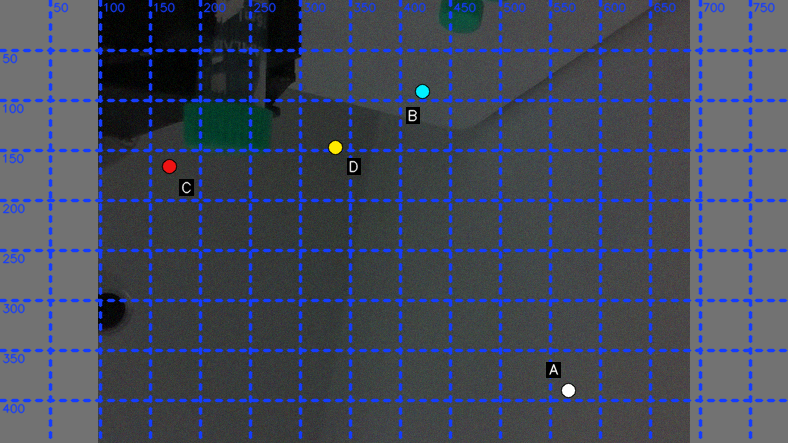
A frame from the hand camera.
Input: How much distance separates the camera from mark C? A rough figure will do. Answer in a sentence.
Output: It's 105 centimetres away.
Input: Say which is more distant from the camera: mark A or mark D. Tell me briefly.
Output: Mark D, by depth.
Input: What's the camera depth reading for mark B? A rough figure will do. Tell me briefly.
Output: About 76 centimetres.
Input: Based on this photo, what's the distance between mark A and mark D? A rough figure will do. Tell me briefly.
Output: Best guess: 69 centimetres.
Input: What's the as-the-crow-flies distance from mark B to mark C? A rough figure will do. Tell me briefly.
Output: 47 centimetres or so.
